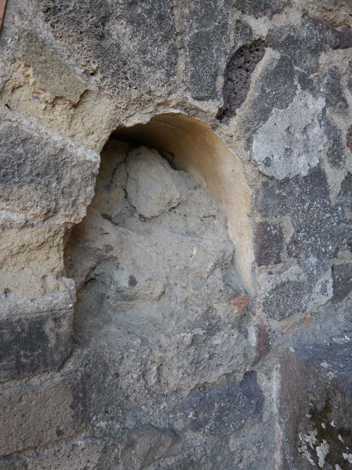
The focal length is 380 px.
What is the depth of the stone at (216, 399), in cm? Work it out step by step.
Edges: (183, 421), (262, 394)
Actual span ≈ 20.5 cm
Span in pixels = √((262 - 183)² + (421 - 394)²) = 83 px
Distance from the camera = focal length · actual span / span in pixels = 380 · 20.5 / 83 = 93.9 cm
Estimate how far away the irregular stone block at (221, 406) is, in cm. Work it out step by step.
Edges: (183, 421), (262, 394)
Actual span ≈ 20.5 cm
Span in pixels = √((262 - 183)² + (421 - 394)²) = 83 px
Distance from the camera = focal length · actual span / span in pixels = 380 · 20.5 / 83 = 93.9 cm
